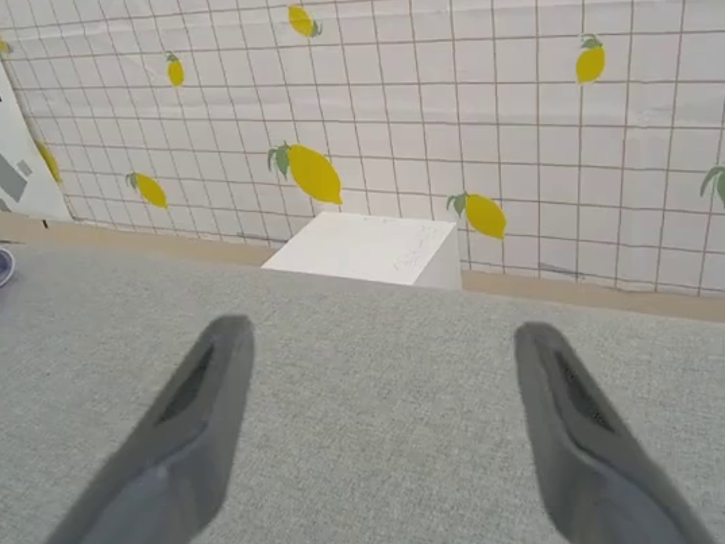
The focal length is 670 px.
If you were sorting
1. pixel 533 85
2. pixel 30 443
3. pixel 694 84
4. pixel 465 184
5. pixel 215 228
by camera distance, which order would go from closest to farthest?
1. pixel 30 443
2. pixel 694 84
3. pixel 533 85
4. pixel 465 184
5. pixel 215 228

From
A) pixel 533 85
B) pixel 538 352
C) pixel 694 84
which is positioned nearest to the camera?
pixel 538 352

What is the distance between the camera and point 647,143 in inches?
28.70

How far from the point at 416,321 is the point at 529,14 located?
50.1cm

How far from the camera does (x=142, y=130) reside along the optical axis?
1053 mm

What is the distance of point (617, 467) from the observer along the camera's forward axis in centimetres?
8.0

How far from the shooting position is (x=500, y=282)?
0.901m

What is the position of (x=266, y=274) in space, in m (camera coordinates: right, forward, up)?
(-0.059, 0.417, -0.002)

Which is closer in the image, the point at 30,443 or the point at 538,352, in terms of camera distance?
the point at 538,352

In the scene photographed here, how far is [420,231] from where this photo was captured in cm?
88.7

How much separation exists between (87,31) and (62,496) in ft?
2.973

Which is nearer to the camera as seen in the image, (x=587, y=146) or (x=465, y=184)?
(x=587, y=146)

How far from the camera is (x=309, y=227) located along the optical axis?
3.121ft

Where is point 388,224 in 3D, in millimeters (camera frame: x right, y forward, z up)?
(38, 918, 65)

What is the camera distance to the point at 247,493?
0.251 metres

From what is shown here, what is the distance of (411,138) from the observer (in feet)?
2.801

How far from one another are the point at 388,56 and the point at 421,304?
0.528m

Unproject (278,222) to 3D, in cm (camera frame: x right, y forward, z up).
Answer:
(-12.6, 103.1, 7.7)

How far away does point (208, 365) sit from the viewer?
0.095 meters

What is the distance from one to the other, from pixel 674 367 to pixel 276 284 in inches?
8.65

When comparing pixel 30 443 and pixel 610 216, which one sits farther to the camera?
pixel 610 216

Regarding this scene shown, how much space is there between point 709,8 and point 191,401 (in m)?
0.710

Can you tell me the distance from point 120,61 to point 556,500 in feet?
3.437
